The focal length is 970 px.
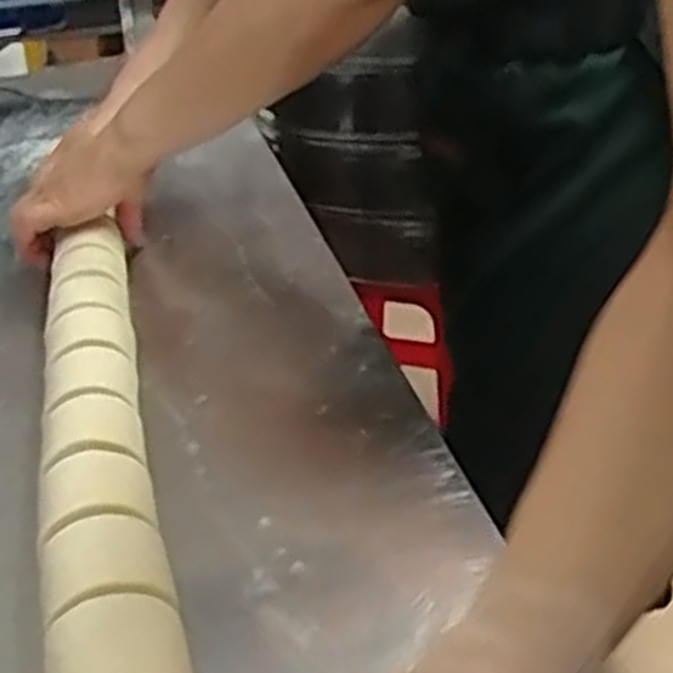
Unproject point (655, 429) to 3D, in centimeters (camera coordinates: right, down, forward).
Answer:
(10.6, 3.1, 33.6)

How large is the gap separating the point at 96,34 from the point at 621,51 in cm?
87.3

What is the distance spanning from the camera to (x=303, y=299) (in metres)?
0.682

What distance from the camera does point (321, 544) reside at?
0.445 m

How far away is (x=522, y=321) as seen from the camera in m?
0.846

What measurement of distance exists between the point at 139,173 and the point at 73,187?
0.050 metres

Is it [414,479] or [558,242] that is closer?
[414,479]

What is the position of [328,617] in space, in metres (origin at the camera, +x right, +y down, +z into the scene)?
(-0.004, 0.127, 0.437)

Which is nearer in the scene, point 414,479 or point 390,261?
point 414,479

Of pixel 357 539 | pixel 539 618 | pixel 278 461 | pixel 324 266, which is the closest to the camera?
pixel 539 618

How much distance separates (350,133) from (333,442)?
0.931 meters

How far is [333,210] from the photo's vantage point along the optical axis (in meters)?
1.403

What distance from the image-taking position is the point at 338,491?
475 mm

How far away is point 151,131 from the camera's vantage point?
65.1 centimetres

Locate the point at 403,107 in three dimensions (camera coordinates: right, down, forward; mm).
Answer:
(85, -294, 1280)

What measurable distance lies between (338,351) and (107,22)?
3.189ft

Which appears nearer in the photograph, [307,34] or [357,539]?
[357,539]

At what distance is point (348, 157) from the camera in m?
1.384

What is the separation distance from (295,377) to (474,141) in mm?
369

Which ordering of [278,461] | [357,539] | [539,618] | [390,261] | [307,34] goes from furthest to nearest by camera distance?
[390,261] > [307,34] > [278,461] > [357,539] > [539,618]

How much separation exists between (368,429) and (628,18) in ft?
1.440

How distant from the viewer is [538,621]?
293 mm

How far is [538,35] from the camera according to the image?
2.637 ft
